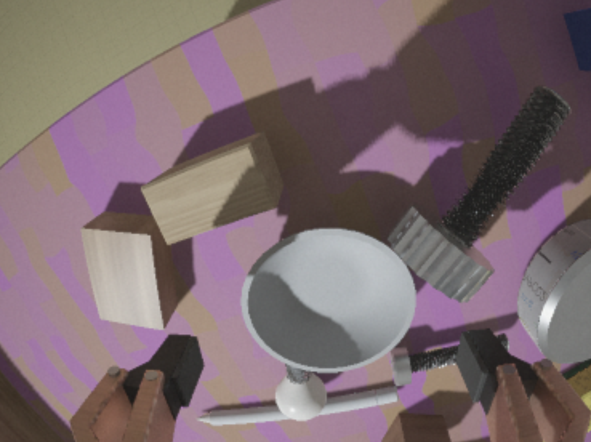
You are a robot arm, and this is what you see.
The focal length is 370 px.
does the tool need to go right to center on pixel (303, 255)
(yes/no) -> No
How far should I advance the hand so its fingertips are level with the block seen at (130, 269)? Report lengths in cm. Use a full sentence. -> The approach depth from the fingertips to the block seen at (130, 269) is about 3.5 cm.
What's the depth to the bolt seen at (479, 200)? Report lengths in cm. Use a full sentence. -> The distance between the lens and the bolt seen at (479, 200) is 14.2 cm.
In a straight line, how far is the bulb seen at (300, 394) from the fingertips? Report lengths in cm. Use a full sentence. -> The Euclidean distance from the gripper fingertips to the bulb seen at (300, 394) is 7.3 cm.
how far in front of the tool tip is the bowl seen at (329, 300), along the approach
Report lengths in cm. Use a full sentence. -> The forward offset of the bowl seen at (329, 300) from the gripper's fingertips along the approach axis is 5.6 cm.
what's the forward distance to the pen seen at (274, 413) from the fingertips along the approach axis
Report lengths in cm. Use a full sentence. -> Moving straight along its axis, the tool tip reaches the level of the pen seen at (274, 413) after 5.4 cm.
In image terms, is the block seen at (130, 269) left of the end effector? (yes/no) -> Yes
